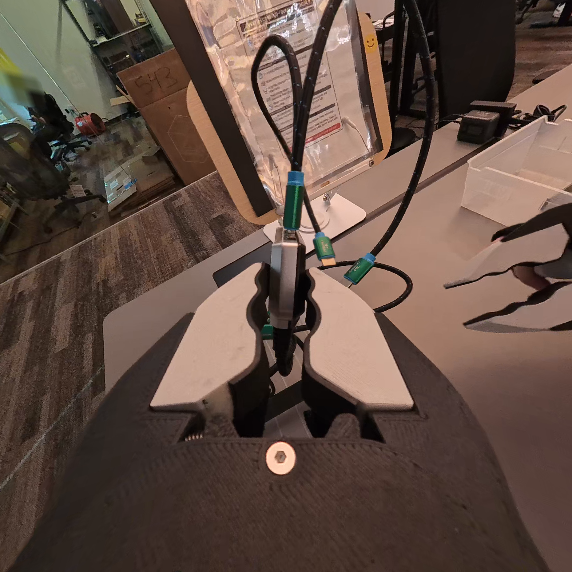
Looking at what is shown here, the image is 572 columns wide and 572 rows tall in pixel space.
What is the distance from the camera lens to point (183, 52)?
1.095 ft

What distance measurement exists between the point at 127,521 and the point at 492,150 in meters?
0.68

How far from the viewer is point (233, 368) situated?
0.07 m

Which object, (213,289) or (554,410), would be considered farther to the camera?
(213,289)

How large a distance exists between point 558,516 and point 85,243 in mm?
3174

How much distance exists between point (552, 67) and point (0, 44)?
774.5cm

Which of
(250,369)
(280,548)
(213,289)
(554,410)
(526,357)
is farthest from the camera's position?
(213,289)

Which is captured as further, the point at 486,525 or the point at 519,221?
the point at 519,221

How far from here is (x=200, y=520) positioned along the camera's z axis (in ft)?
0.14

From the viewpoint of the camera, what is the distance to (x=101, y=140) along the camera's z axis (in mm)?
4868

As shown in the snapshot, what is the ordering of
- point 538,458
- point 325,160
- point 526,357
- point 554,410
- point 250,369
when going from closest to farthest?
point 250,369 → point 538,458 → point 554,410 → point 526,357 → point 325,160

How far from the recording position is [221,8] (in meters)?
0.33

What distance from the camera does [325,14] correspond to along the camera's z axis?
0.12 metres

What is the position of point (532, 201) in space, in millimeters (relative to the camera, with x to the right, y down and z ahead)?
(417, -142, 414)

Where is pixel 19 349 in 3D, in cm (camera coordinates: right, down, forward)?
(-182.8, 43.4, 171.9)

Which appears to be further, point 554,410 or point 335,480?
point 554,410

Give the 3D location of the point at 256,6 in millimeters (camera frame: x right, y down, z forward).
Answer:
(-39, -379, 337)

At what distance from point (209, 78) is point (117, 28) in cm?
677.0

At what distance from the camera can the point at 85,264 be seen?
218.3 centimetres

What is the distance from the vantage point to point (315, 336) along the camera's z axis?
0.274 ft

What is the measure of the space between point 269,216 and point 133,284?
176.4cm

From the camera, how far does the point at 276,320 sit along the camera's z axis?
127mm

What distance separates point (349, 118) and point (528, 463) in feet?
1.81
